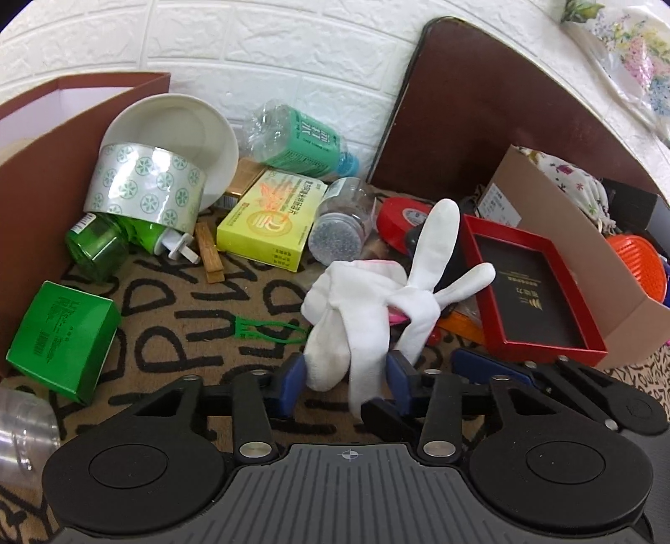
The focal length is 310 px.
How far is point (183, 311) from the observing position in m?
0.176

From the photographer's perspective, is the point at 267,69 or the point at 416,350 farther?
the point at 267,69

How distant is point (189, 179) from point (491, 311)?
210mm

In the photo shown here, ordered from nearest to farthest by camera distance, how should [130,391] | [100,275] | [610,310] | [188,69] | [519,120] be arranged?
[130,391]
[100,275]
[610,310]
[188,69]
[519,120]

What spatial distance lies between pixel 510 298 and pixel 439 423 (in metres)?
0.170

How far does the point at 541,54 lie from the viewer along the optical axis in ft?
0.938

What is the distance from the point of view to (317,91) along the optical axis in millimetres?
319

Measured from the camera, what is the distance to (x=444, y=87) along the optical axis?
0.315 m

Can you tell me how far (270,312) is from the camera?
0.648 ft

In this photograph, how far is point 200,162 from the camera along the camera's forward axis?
21.6cm

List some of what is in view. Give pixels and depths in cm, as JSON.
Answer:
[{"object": "red box", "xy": [540, 347], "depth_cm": 15.7}, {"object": "white glove", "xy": [369, 301], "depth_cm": 16.6}]

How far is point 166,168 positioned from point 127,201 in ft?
0.107

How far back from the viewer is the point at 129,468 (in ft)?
0.139

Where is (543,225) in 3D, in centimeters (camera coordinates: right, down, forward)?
(20.8, -6.3, 28.2)

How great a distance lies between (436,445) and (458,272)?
0.184 m

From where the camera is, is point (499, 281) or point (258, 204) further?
point (258, 204)

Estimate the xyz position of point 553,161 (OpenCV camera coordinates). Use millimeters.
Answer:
(241, -144, 287)

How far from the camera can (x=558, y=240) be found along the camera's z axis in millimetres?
261
